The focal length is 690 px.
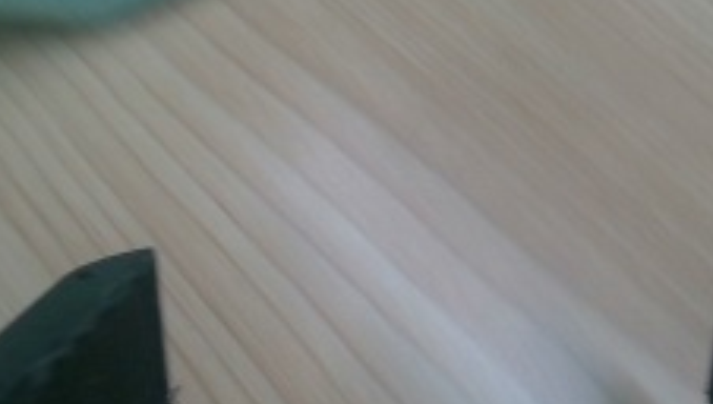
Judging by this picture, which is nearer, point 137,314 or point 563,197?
point 137,314

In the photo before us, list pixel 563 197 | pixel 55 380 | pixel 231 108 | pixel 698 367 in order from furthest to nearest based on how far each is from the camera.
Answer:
pixel 231 108 > pixel 563 197 > pixel 698 367 > pixel 55 380

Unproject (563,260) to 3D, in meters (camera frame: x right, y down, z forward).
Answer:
(0.043, 0.012, 0.141)

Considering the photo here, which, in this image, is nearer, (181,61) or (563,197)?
(563,197)

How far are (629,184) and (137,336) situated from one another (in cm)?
10.9

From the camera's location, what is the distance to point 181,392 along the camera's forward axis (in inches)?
5.37

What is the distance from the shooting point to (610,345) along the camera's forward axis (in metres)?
0.131

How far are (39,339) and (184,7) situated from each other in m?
0.141

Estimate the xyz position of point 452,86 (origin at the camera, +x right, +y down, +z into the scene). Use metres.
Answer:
(0.024, -0.028, 0.168)

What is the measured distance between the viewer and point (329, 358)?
13.6 cm

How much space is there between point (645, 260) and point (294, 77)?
94 millimetres

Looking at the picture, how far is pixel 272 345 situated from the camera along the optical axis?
139 millimetres

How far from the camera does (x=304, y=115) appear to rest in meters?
0.170

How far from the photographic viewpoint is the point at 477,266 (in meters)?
0.143

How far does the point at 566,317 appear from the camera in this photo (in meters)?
0.135

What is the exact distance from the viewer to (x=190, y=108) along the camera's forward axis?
0.573ft

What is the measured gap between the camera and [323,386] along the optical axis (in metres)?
0.134

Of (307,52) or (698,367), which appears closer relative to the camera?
(698,367)

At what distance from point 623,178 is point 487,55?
1.84 inches

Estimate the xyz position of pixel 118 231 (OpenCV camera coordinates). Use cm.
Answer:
(-5.4, 0.7, 15.8)

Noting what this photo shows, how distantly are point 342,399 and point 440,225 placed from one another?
0.141 ft

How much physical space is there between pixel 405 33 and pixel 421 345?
3.33 inches

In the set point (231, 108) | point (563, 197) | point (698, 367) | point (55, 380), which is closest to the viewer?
point (55, 380)
